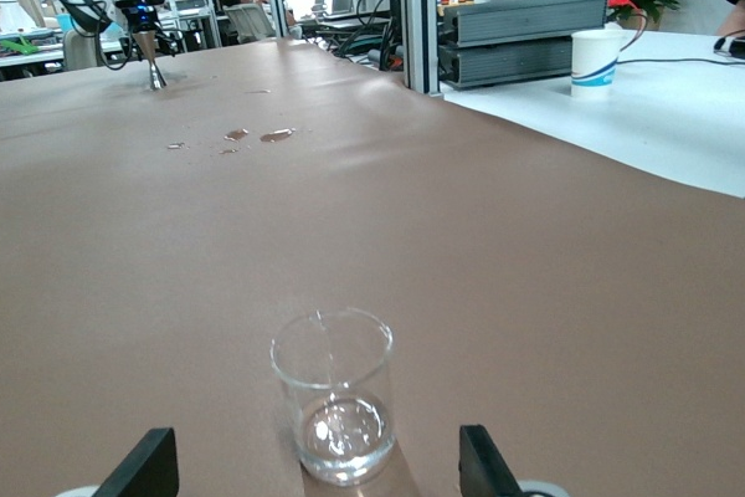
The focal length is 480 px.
Question: What is the full left/right, up/down, forward/back move of the jaws toward the cup at <330, 354>?
Answer: right: 0.1 in / up: 0.3 in / forward: 2.4 in

